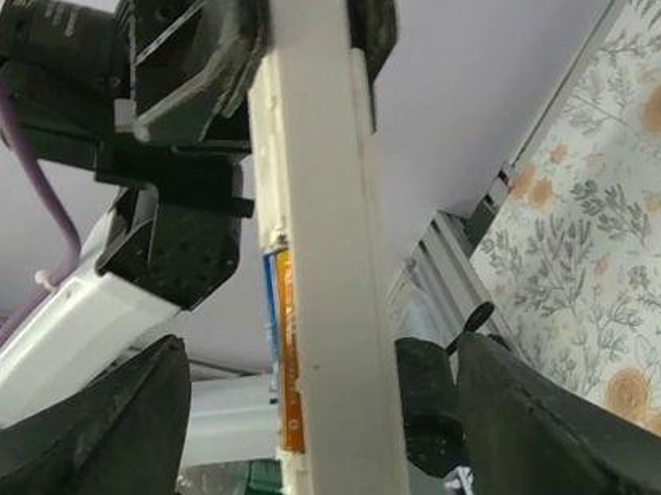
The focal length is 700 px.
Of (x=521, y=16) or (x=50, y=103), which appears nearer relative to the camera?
(x=50, y=103)

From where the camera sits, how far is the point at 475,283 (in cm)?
69.9

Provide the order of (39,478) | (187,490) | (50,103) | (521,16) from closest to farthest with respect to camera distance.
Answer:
(39,478)
(50,103)
(521,16)
(187,490)

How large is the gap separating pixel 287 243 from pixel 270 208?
1.3cm

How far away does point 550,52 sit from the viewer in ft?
2.37

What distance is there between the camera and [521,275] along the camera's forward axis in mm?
632

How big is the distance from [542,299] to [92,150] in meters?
0.41

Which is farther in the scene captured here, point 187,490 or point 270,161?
point 187,490

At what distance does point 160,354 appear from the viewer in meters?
0.13

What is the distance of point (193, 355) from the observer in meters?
0.88

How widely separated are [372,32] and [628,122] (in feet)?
1.53

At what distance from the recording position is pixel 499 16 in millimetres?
696

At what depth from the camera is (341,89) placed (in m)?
0.15

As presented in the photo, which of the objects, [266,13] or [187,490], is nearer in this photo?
[266,13]

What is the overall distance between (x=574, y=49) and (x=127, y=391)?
2.193ft

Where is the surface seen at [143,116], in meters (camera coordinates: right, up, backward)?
(-0.055, 0.038, -0.203)

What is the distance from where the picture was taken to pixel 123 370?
0.387 ft

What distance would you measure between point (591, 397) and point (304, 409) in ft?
1.40

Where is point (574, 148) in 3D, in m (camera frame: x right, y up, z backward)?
(0.214, 0.087, -0.612)

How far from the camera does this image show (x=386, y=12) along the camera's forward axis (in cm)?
15.8

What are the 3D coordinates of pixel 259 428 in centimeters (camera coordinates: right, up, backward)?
(-5.0, -12.8, -49.1)

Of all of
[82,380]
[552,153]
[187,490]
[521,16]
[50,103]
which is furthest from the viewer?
[187,490]

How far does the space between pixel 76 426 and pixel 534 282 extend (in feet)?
1.85
